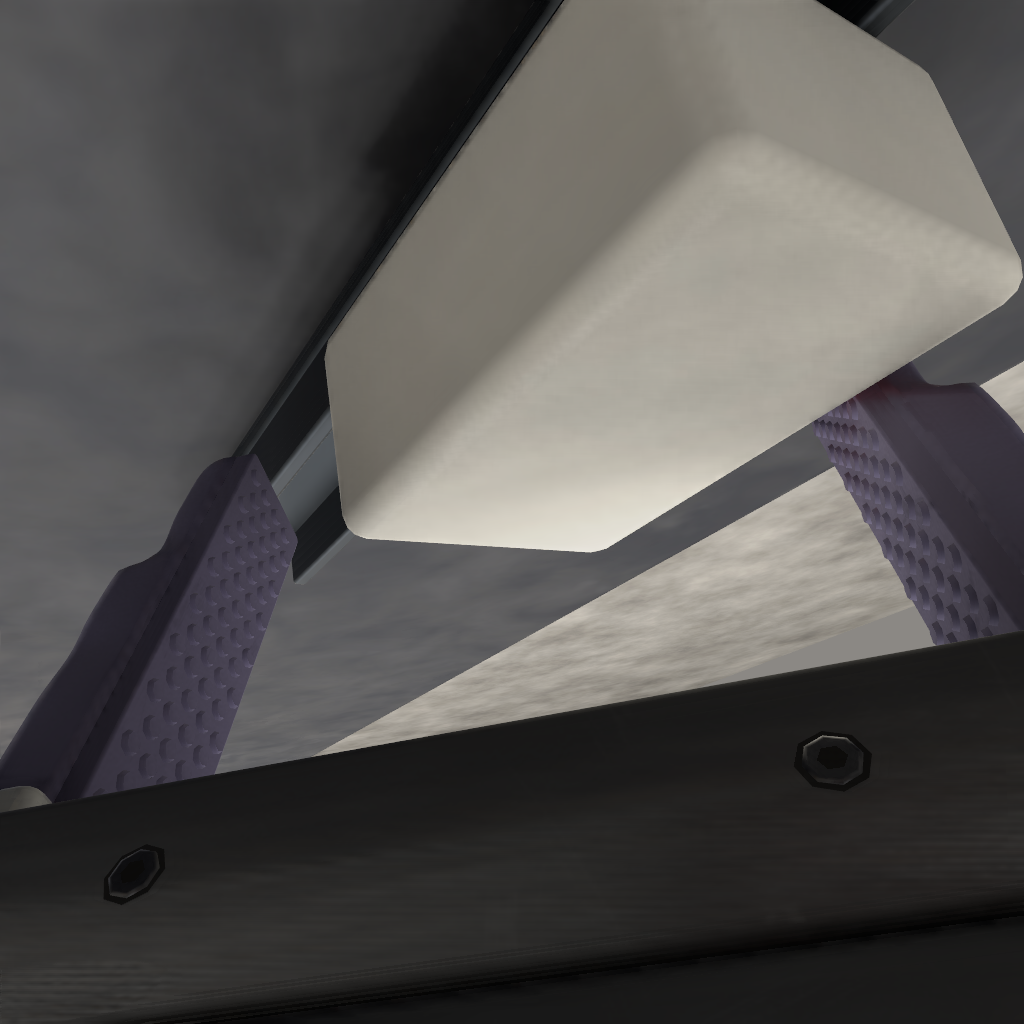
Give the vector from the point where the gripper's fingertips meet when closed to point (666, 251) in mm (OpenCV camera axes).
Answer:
(11, -11, -73)

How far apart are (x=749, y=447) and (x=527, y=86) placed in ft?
0.181

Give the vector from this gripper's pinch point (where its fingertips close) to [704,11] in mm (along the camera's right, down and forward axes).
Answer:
(14, -31, -75)

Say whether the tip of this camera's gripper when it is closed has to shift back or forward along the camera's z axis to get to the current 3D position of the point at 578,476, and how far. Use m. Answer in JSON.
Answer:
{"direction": "back", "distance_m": 0.032}

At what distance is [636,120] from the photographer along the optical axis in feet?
0.259

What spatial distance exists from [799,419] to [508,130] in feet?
0.171

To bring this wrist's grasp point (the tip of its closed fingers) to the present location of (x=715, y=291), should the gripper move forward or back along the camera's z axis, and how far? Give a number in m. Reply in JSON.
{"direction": "back", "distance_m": 0.067}

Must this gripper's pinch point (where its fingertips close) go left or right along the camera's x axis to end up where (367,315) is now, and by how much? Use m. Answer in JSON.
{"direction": "left", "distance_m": 0.024}

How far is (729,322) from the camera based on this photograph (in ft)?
0.298

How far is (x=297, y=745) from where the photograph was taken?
0.575 meters

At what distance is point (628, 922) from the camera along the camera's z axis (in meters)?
0.052

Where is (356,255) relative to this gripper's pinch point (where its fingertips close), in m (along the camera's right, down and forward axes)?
(-0.030, -0.032, 0.001)

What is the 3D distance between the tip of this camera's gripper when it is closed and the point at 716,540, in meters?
2.807

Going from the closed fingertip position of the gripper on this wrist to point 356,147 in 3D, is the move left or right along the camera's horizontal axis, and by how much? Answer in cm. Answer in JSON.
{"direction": "left", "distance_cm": 2.6}

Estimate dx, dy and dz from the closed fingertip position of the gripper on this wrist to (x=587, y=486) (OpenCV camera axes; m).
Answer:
(0.007, 0.009, -0.028)

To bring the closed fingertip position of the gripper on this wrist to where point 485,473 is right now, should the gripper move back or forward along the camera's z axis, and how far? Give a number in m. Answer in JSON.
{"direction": "back", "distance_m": 0.038}

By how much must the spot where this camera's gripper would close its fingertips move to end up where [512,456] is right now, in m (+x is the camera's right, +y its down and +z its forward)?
(-0.003, 0.006, -0.041)

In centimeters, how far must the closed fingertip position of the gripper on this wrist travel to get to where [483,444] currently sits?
4.7

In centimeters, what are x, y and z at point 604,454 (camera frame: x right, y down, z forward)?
(1.2, -0.8, 11.5)

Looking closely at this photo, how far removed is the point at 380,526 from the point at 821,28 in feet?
0.262
